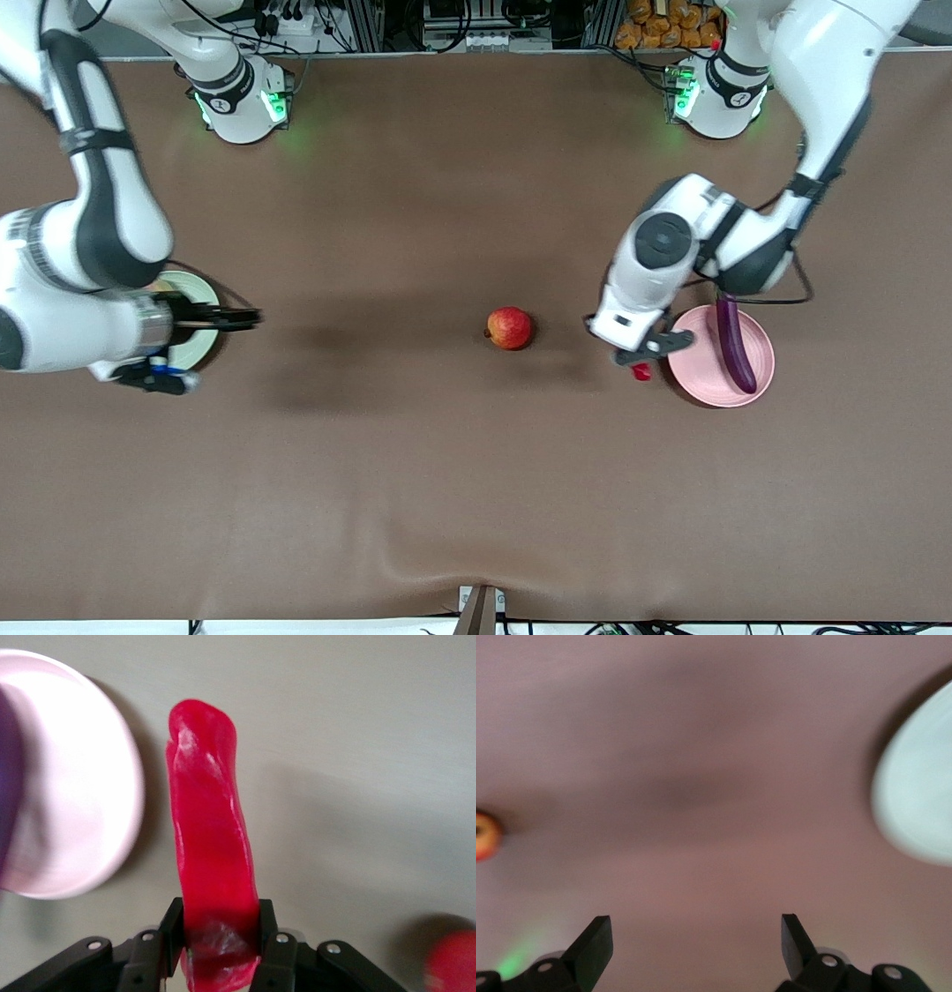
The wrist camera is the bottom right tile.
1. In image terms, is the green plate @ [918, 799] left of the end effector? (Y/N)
N
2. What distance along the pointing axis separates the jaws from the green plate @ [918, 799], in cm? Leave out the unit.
15.1
